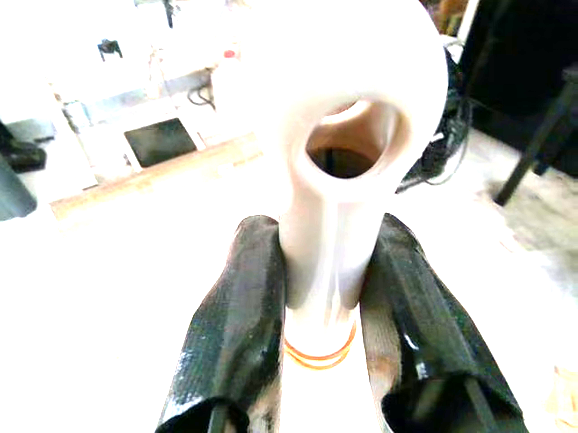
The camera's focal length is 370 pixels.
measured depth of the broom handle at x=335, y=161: 7 cm.
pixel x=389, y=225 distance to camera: 9 cm.
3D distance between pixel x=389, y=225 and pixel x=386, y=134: 3 cm.
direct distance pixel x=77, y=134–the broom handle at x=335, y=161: 151 cm.
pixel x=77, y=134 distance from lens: 132 cm.
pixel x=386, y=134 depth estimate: 6 cm.
